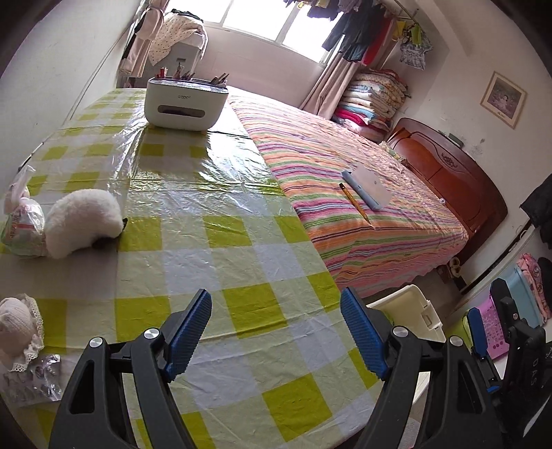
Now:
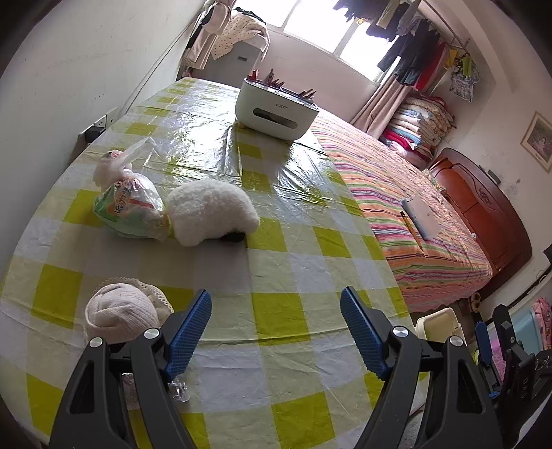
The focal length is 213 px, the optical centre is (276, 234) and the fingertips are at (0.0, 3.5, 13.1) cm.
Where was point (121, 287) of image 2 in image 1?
[8, 300]
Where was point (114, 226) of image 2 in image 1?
[12, 251]
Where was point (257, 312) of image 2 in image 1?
[119, 319]
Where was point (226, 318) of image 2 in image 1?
[91, 326]
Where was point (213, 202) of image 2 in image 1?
[72, 211]
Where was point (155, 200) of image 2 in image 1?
[37, 221]
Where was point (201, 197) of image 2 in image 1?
[64, 209]
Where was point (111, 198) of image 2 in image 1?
[8, 226]
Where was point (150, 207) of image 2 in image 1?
[32, 228]
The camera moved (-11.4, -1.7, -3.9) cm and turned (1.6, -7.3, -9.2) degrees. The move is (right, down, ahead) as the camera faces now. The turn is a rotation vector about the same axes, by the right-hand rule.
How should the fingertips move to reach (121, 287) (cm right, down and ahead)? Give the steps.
Same point in image 1: (8, 300)
Lens distortion: too large to triangulate
Depth by eye ≈ 11.8 cm
Right of the camera ≈ -11.0 cm
Down from the camera ≈ 3.7 cm
Offset = (right, down, depth) - fingertips = (-11.0, 3.7, 11.8) - (0.0, 3.5, 13.1) = (-11.0, 0.2, -1.3) cm
If I closed now, would that point be between the fingertips? no
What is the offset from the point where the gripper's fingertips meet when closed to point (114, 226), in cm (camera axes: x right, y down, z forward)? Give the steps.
Same point in image 1: (12, 251)
Lens distortion: too large to triangulate
Depth by eye ≈ 15.2 cm
Right of the camera ≈ -14.8 cm
Down from the camera ≈ -0.7 cm
Offset = (right, down, depth) - fingertips = (-14.8, -0.7, 15.2) - (0.0, 3.5, 13.1) = (-14.8, -4.2, 2.1) cm
If I closed now, would that point be between the fingertips? no
